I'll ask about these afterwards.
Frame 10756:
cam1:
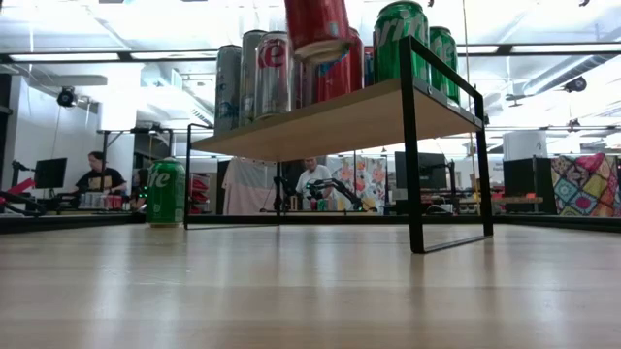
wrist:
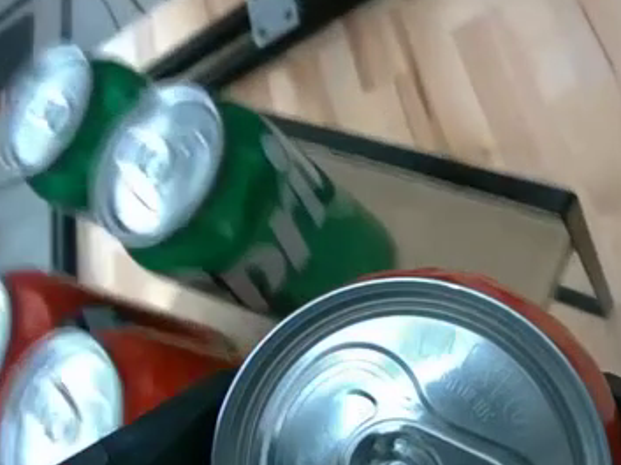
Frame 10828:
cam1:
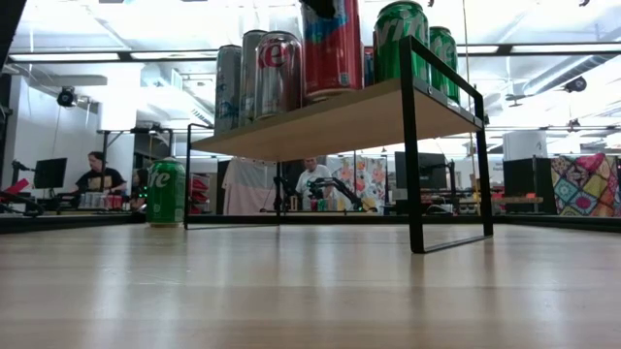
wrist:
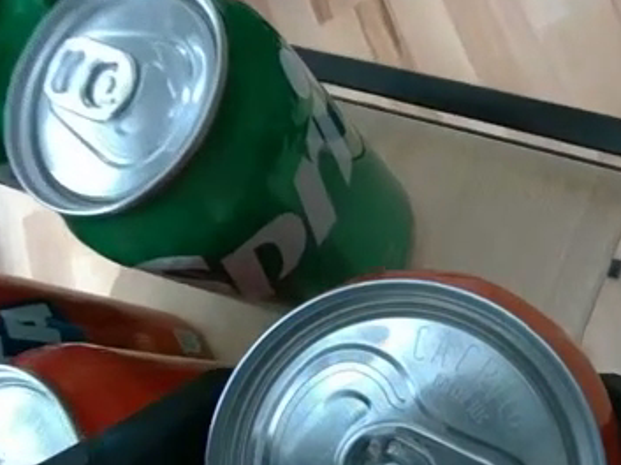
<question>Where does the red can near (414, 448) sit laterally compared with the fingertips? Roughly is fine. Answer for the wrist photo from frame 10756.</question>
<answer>3 mm left</answer>
